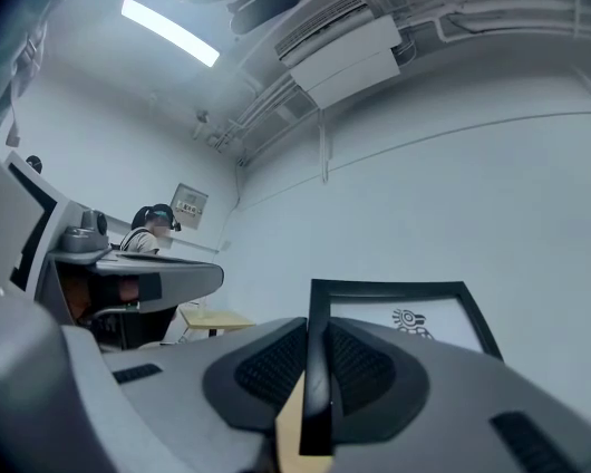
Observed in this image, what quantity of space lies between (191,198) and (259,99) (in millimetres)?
1438

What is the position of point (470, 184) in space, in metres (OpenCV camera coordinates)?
(0.825, -0.259, 0.535)

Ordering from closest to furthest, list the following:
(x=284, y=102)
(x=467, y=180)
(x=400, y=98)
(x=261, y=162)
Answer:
(x=467, y=180), (x=400, y=98), (x=284, y=102), (x=261, y=162)

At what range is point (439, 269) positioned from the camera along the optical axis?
56.5 cm

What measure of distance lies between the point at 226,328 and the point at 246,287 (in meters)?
0.460

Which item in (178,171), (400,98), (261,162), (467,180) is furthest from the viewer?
(261,162)

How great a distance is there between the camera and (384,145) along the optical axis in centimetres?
97.6

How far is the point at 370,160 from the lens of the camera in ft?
3.341

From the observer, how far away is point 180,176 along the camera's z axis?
6.416ft

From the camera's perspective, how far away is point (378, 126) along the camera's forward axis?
1059 millimetres

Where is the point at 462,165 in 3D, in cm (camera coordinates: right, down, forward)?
(83.9, -37.6, 57.7)

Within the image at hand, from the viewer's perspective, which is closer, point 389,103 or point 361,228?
point 361,228

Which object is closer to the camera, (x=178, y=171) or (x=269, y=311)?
(x=269, y=311)

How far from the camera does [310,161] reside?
4.929 ft

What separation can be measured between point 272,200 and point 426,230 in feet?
4.673

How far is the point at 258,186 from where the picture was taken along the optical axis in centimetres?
211.7

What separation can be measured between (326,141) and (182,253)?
204.4 centimetres

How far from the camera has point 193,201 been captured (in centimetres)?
206.0

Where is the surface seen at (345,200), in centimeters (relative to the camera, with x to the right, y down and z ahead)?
(32.7, -24.4, 107.1)

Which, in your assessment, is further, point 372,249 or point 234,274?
point 234,274

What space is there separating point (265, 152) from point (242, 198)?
721 millimetres

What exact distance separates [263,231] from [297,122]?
1286 millimetres

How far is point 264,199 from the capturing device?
1.862m
